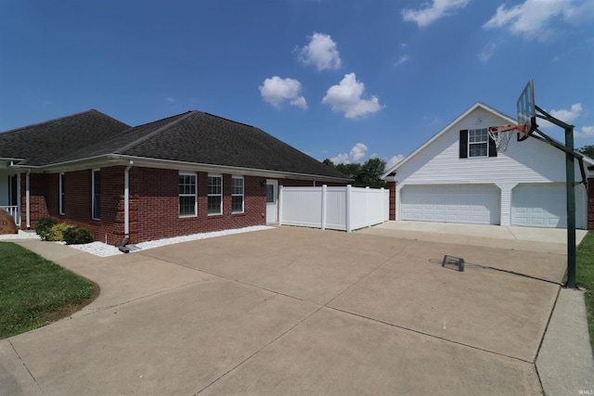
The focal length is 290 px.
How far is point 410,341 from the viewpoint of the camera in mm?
3645

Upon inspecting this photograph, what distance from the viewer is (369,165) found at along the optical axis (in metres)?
43.1

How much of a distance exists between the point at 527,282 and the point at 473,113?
45.4ft

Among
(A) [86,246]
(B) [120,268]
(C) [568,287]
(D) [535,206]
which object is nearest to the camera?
(C) [568,287]

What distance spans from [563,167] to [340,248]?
1369 cm

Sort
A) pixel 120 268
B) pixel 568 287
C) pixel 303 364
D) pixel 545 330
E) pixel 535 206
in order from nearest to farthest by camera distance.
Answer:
1. pixel 303 364
2. pixel 545 330
3. pixel 568 287
4. pixel 120 268
5. pixel 535 206

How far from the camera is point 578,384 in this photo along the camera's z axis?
9.23ft

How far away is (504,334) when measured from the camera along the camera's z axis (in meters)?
3.83

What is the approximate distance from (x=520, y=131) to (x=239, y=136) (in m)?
13.7

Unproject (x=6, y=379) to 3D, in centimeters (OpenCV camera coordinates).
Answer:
(-296, 185, 291)

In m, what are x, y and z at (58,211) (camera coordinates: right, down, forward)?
(-11.16, 0.65, 13.35)

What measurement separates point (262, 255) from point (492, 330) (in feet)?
18.8

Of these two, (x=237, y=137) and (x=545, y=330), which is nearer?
(x=545, y=330)

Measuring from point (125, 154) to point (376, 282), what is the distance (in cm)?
823

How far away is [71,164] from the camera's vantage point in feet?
36.5

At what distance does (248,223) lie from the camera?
1391 cm

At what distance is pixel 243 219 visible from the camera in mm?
13641

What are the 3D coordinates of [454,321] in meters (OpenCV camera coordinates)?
(2.31, 1.81, 4.20)

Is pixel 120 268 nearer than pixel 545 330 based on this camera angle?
No

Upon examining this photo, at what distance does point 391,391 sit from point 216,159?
1092cm

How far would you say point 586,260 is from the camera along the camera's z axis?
779 cm

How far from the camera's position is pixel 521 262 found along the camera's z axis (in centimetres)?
755

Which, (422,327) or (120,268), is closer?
(422,327)
